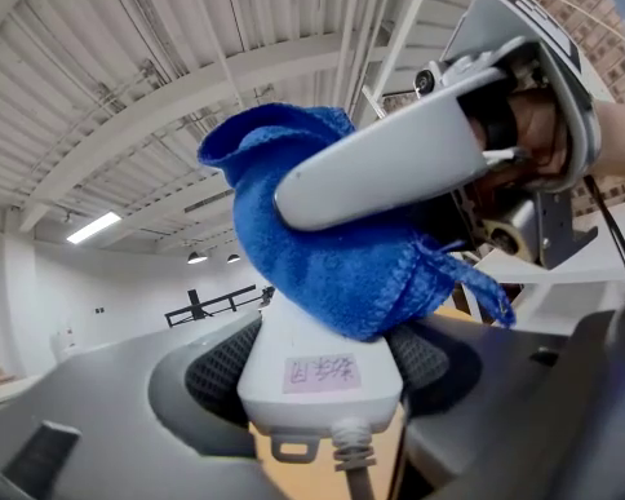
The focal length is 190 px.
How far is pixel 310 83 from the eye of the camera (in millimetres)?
1800

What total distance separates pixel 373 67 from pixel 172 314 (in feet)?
15.239

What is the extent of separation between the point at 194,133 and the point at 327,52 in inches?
71.76

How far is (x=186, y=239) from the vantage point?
4.309 metres

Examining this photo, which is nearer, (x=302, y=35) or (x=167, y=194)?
(x=302, y=35)

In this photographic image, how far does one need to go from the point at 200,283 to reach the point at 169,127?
418.6cm

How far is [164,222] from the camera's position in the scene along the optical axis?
367.2 centimetres

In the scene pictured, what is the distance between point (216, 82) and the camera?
1.158 meters

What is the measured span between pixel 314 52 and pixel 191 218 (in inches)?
153.31

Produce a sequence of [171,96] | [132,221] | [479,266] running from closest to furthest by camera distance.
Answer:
[479,266] → [171,96] → [132,221]

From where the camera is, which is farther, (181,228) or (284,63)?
(181,228)

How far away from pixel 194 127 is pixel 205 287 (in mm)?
4201

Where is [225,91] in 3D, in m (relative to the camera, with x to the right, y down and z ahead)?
(-0.772, -1.350, 1.256)

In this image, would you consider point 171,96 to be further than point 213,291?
No

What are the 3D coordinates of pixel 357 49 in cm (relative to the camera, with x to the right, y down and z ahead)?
(43.2, -183.4, 121.2)

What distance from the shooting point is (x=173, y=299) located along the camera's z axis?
14.263ft

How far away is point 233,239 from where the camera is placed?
492.3cm

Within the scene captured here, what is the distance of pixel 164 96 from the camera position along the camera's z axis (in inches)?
44.68

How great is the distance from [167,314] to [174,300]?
1.827 m

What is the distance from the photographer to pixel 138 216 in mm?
2885

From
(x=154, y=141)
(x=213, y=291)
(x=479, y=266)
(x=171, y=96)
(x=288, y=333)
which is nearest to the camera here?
(x=288, y=333)

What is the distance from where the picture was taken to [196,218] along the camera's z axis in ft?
12.849

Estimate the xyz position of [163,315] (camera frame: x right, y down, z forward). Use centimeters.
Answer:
(-338.3, 164.2, 385.5)
